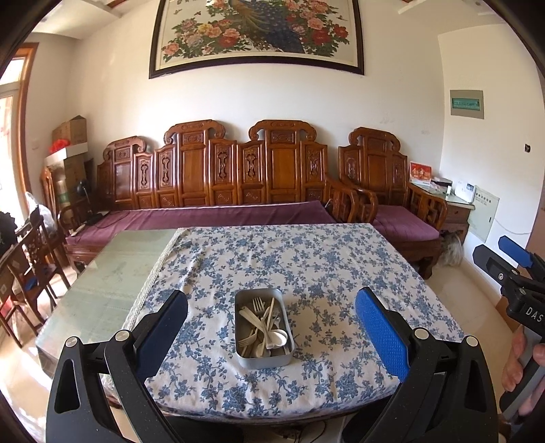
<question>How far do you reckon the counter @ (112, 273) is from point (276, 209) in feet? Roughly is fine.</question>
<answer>4</answer>
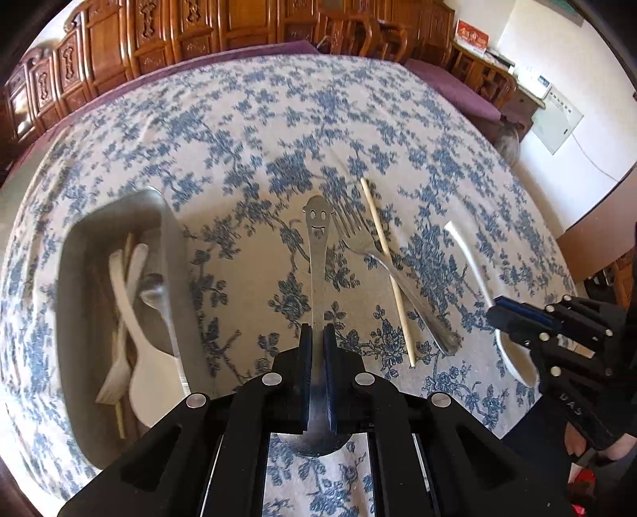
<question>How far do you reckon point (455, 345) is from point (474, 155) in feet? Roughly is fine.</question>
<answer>1</answer>
